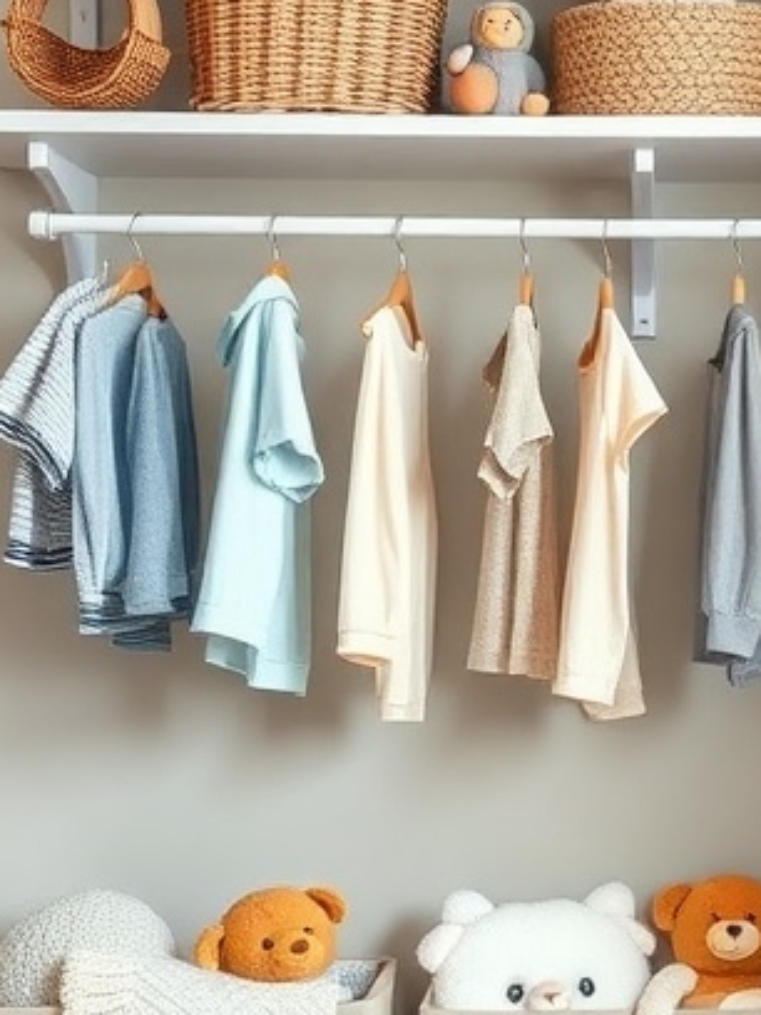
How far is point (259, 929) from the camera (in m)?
2.602
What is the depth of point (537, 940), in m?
2.654
